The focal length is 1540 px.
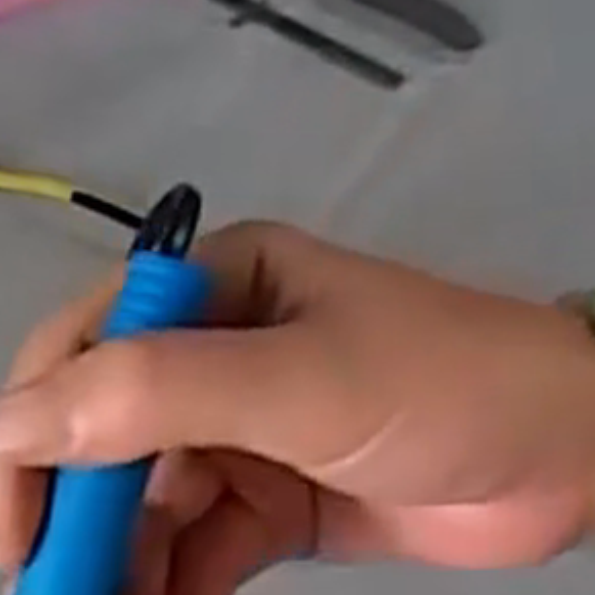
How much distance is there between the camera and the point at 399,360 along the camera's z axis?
0.302 meters

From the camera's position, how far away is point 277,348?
0.300 meters

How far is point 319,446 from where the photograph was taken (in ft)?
0.971

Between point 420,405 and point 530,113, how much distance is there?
1.017ft

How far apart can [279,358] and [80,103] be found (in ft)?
1.082

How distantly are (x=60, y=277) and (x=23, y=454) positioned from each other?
256 mm

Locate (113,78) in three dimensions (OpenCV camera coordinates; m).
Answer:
(-0.073, -0.087, 0.608)

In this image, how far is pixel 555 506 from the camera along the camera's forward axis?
1.070 ft

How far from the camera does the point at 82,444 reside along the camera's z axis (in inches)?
11.26

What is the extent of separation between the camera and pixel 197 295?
0.303 metres

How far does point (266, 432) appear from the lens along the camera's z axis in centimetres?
29.3

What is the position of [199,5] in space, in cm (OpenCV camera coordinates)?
(-4.3, -12.7, 66.2)

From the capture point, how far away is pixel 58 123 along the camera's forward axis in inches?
23.78

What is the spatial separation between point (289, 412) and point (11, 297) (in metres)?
0.262

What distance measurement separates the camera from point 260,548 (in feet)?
1.113

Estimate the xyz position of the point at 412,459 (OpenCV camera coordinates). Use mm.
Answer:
(22, 31, 300)
